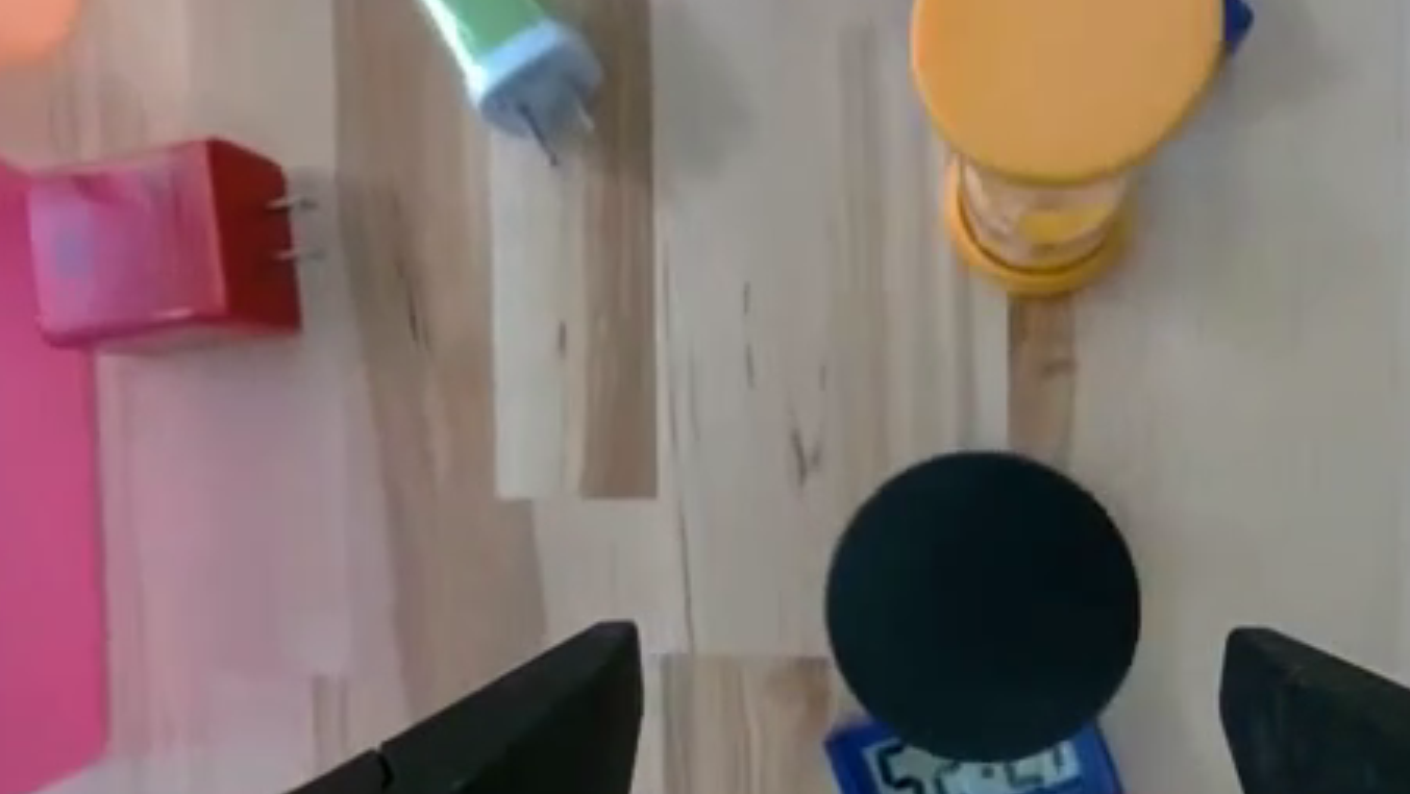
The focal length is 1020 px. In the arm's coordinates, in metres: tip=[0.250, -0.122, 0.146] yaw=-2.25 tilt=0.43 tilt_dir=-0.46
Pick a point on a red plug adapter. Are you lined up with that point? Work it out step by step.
Red plug adapter: at (161, 223)
Spot straight below the gripper: (935, 661)
Error right in the picture ≈ -0.191 m
Error up in the picture ≈ 0.101 m
Picture right, in the arm's axes = (cos(yaw), sin(yaw)) = (cos(-2.25), sin(-2.25)) = (-0.628, -0.778)
Picture up, in the arm's axes = (-sin(yaw), cos(yaw)) = (0.778, -0.628)
Move = error right × picture right + error up × picture up = -0.191 × (-0.628, -0.778) + 0.101 × (0.778, -0.628) = (0.199, 0.085) m
Target = tip + move = (0.250, -0.122) + (0.199, 0.085) = (0.449, -0.037) m
Length of the move = √(0.199² + 0.085²) = 0.216 m
Lined up (within 0.02 m)? 0.216 ≥ 0.02, so no
